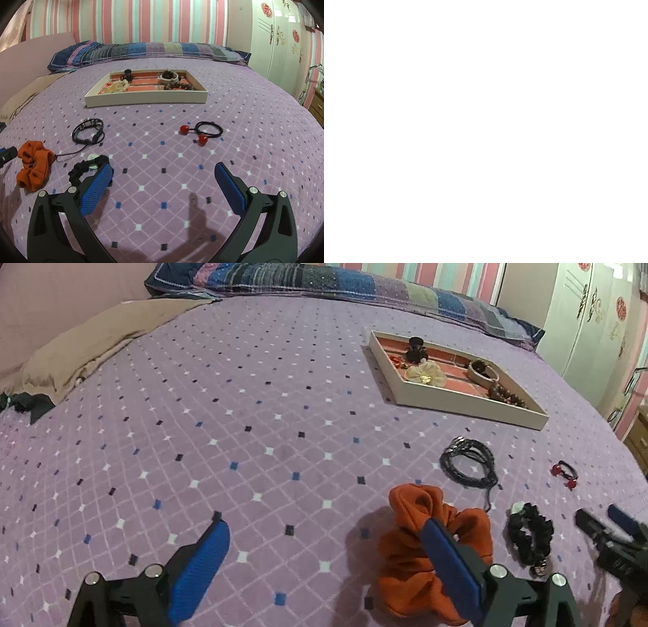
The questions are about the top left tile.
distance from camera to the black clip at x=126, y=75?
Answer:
Around 423mm
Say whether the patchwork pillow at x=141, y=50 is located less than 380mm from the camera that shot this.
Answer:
No
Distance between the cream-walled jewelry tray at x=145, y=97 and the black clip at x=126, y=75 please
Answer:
Around 197mm
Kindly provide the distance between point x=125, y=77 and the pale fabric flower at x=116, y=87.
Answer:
Around 102mm
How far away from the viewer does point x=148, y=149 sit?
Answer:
Around 192mm
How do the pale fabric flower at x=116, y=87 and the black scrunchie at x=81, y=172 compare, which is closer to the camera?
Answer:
The black scrunchie
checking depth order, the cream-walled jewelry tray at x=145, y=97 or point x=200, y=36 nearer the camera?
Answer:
The cream-walled jewelry tray at x=145, y=97
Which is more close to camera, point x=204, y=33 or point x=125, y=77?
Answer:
Point x=125, y=77
